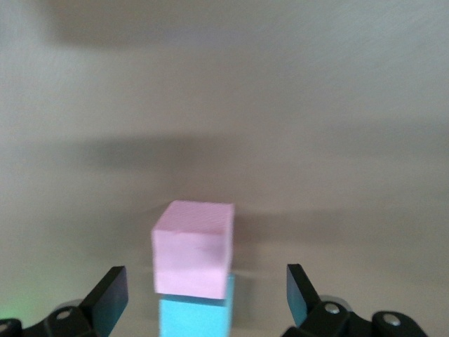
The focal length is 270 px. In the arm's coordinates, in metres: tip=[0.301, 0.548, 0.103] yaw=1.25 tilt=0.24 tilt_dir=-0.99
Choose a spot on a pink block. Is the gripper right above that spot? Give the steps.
Pink block: pixel (192, 233)
Spot straight below the gripper: (221, 226)
Error right in the image ≈ -0.021 m
Error up in the image ≈ -0.002 m
Image right, in the arm's axes = (cos(yaw), sin(yaw)) = (cos(1.25), sin(1.25)) = (0.315, 0.949)
Image up, in the arm's axes = (-sin(yaw), cos(yaw)) = (-0.949, 0.315)
Move = error right × image right + error up × image up = -0.021 × (0.315, 0.949) + (-0.002) × (-0.949, 0.315) = (-0.005, -0.021) m
Goal = tip + move = (0.301, 0.548) + (-0.005, -0.021) = (0.296, 0.527) m
Length of the move = √((-0.005)² + (-0.021)²) = 0.022 m
Lined up (within 0.02 m)? 0.022 ≥ 0.02, so no
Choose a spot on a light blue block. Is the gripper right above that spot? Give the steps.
Light blue block: pixel (186, 316)
Spot straight below the gripper: (221, 226)
Error right in the image ≈ -0.030 m
Error up in the image ≈ -0.083 m
Image right, in the arm's axes = (cos(yaw), sin(yaw)) = (cos(1.25), sin(1.25)) = (0.315, 0.949)
Image up, in the arm's axes = (-sin(yaw), cos(yaw)) = (-0.949, 0.315)
Move = error right × image right + error up × image up = -0.030 × (0.315, 0.949) + (-0.083) × (-0.949, 0.315) = (0.069, -0.055) m
Goal = tip + move = (0.301, 0.548) + (0.069, -0.055) = (0.370, 0.493) m
Length of the move = √(0.069² + (-0.055)²) = 0.088 m
Lined up (within 0.02 m)? 0.088 ≥ 0.02, so no
